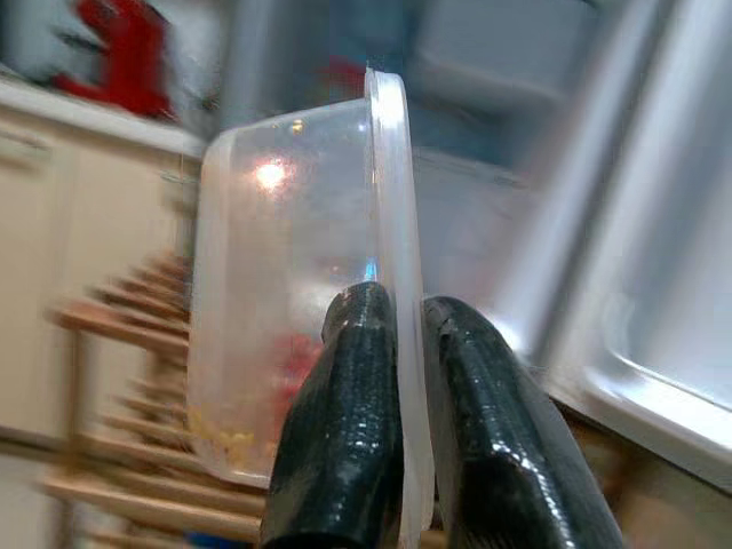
Is it more than 800 mm from the camera to the spot at (659, 248)?
A. No
B. Yes
-> A
How far away from the viewer does the spot at (230, 324) sit?
A. 71 mm
B. 136 mm
-> B
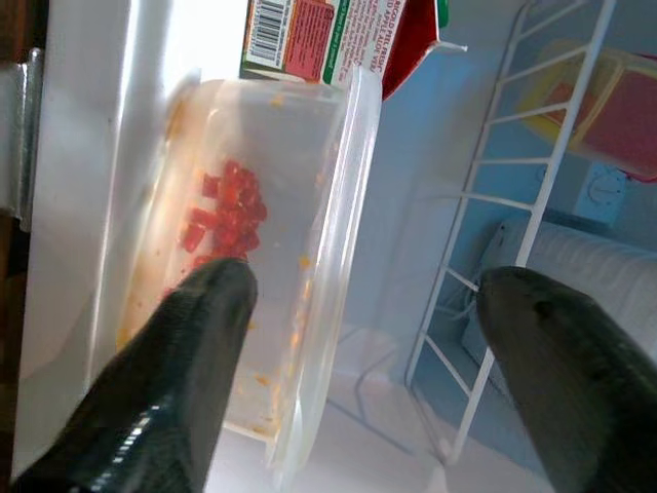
Is it more than 110 mm from the camera to the carton at (329, 42)?
A. Yes
B. No
-> A
How far away from the viewer does the spot at (520, 285) sit?
A. 140 mm
B. 84 mm
C. 50 mm
-> B
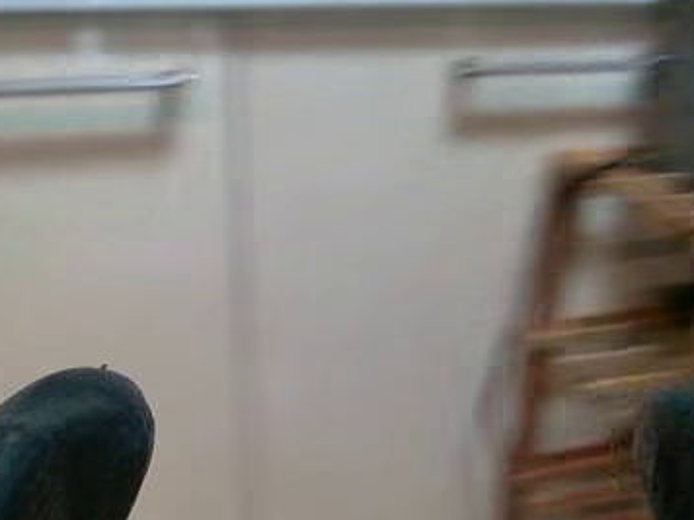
Is it more than 1600 mm from the camera to the spot at (285, 129)?
A. No
B. Yes
-> A
How far away from the viewer does the spot at (268, 263) sit?
A. 732 mm
B. 1068 mm
-> A
